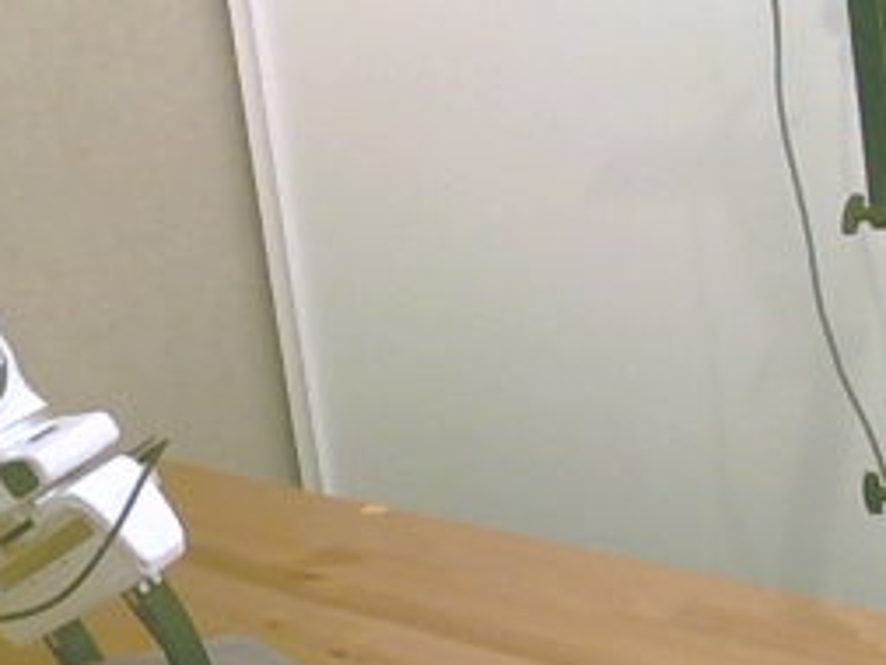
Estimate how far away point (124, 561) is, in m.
0.834
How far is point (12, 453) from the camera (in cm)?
85.3
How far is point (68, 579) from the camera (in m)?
0.878
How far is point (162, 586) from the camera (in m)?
0.859
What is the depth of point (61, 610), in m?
0.897
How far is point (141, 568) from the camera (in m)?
0.827
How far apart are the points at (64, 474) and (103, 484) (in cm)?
2.4
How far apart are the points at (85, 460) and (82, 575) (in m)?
0.081
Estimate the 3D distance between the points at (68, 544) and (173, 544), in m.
0.077
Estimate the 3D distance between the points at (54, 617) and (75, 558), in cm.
6.7
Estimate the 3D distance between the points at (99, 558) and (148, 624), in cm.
5.2
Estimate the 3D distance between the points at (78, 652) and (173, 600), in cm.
10.1
